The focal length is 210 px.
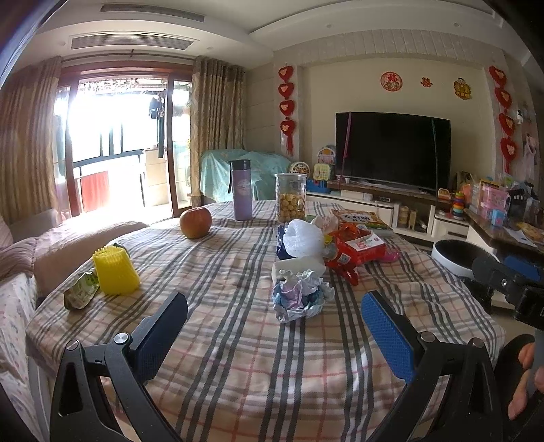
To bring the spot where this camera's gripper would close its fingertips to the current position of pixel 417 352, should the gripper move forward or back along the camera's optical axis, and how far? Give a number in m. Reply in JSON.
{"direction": "back", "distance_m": 0.077}

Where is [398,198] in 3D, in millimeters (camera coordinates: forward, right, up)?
(1661, 1124, 319)

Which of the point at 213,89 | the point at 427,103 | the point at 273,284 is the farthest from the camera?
the point at 213,89

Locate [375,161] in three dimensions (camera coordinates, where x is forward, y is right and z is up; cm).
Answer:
(179.8, 98.4, 70.5)

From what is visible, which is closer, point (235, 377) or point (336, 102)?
point (235, 377)

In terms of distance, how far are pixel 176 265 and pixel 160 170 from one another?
3550 mm

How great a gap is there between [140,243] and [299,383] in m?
0.50

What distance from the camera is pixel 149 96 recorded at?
2.55 m

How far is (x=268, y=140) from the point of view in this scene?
108.45 inches

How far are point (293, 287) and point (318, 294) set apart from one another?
3.5 centimetres

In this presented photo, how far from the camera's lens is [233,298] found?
30.8cm

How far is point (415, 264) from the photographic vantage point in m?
0.36

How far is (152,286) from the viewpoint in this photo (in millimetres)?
318

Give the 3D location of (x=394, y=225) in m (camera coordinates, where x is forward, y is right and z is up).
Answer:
(1.711, 1.104, 0.071)

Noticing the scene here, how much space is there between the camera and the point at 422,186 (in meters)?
1.56

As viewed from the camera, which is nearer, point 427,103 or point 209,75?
point 427,103

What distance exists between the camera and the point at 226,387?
0.540 feet

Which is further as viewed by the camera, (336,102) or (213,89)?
(213,89)

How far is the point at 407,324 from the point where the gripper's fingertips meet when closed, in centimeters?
8.3

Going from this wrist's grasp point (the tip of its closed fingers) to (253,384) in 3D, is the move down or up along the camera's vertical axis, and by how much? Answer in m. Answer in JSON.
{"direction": "down", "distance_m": 0.116}

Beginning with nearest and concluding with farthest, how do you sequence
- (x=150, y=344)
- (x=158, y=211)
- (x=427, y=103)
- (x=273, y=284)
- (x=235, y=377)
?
(x=150, y=344)
(x=235, y=377)
(x=273, y=284)
(x=427, y=103)
(x=158, y=211)

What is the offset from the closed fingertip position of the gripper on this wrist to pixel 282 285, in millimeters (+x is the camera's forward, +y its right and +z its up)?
(140, 10, -34)

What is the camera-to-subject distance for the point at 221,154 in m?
2.42

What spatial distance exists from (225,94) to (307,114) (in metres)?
1.20

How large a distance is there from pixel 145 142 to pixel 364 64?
3.56 metres

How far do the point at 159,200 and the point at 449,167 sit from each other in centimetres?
418.6

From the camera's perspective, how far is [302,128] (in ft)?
7.74
